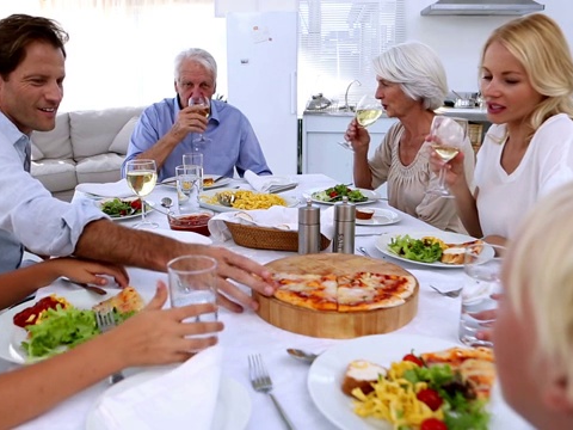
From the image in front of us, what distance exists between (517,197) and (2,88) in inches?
69.7

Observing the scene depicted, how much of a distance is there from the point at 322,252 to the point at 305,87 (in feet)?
16.1

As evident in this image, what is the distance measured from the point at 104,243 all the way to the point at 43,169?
4.11 m

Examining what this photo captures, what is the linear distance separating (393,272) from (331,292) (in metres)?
0.21

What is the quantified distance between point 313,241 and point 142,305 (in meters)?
0.51

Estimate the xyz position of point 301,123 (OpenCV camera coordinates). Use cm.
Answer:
(15, -96, 554)

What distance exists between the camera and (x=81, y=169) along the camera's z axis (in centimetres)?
511

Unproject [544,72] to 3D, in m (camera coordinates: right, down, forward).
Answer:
(0.86, -0.47, 1.78)

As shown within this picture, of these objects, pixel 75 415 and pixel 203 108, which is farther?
pixel 203 108

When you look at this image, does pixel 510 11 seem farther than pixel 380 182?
Yes

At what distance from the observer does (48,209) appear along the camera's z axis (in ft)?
4.17

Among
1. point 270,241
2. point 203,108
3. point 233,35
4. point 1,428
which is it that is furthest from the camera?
point 233,35

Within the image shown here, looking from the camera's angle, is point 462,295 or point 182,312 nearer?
point 182,312

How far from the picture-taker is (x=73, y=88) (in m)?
6.03

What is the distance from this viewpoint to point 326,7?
5.84 meters

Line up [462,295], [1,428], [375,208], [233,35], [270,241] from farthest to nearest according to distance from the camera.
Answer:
[233,35]
[375,208]
[270,241]
[462,295]
[1,428]

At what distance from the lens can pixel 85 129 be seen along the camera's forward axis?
5558 millimetres

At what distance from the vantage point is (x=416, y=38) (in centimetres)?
588

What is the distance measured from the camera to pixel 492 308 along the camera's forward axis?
1022 mm

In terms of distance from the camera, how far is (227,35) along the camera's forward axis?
17.3 ft

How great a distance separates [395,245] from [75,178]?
14.2 feet

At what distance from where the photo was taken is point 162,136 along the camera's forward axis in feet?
9.68

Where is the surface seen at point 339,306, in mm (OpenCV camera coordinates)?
(105, 181, 1050)
